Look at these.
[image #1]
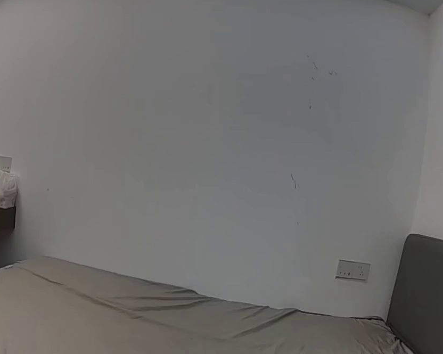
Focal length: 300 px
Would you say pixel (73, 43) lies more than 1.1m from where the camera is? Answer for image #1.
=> Yes
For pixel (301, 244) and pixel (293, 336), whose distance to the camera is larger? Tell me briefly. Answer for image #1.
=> Probably pixel (301, 244).
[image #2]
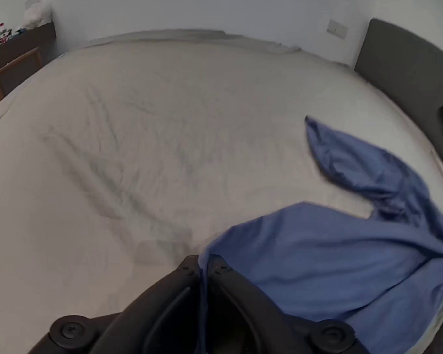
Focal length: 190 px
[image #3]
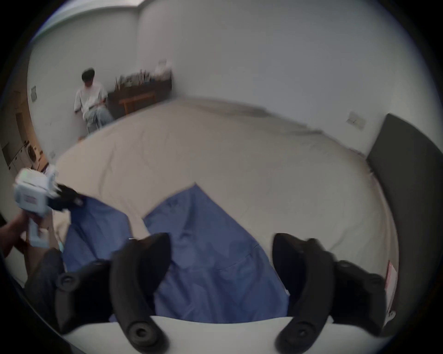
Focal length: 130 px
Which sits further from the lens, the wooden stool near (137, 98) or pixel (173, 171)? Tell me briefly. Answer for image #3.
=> That's the wooden stool near (137, 98).
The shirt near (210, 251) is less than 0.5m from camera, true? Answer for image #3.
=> Yes
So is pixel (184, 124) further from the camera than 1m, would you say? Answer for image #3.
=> No
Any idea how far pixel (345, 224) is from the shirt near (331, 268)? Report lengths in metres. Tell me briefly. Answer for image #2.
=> That's roughly 0.06m.
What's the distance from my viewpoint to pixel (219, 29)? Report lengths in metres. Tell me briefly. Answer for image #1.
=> Estimated at 1.55m.
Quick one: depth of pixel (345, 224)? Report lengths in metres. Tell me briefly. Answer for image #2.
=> Looks like 0.19m.
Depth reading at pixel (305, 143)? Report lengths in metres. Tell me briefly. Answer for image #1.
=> It's roughly 1.46m from the lens.
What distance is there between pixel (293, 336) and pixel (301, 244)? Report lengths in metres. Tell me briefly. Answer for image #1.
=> Approximately 0.48m.
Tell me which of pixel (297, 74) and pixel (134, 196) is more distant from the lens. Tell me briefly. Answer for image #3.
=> Pixel (297, 74) is farther.
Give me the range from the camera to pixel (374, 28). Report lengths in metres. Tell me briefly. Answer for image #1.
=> Roughly 1.47m from the viewpoint.
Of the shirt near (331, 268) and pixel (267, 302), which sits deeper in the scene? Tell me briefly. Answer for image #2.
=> Looks like the shirt near (331, 268).
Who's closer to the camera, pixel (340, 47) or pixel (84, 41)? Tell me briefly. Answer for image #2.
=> Should be pixel (84, 41).
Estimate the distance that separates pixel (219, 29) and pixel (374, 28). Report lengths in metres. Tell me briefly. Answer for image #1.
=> Just about 0.87m.
